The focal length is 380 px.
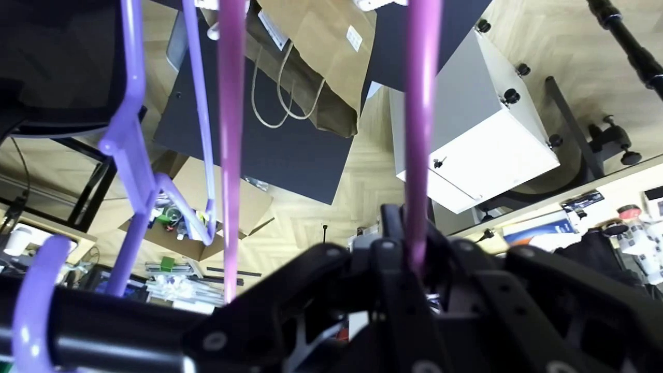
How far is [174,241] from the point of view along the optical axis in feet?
7.89

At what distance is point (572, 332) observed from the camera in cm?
10.4

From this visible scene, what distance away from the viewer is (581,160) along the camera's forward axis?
201.8cm

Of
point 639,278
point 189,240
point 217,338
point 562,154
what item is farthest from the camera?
point 189,240

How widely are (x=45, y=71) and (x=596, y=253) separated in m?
1.89

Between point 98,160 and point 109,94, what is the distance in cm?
173.3

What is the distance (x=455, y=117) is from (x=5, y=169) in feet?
9.04

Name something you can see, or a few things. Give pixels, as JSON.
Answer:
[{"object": "pink hanger", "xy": [420, 103]}, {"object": "rail", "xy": [119, 326]}]

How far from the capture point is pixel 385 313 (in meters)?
0.09

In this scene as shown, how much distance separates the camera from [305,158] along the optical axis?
930 mm

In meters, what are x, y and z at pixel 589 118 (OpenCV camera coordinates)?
(1.322, -0.363, 1.964)

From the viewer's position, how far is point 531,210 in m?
1.47

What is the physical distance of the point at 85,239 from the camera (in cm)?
151.5

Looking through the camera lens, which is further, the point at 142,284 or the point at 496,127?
the point at 142,284

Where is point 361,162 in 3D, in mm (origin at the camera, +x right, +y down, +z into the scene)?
(172, -155, 2289)

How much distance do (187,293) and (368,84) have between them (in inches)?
127.30

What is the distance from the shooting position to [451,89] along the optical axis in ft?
4.80

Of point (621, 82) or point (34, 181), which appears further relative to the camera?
point (34, 181)
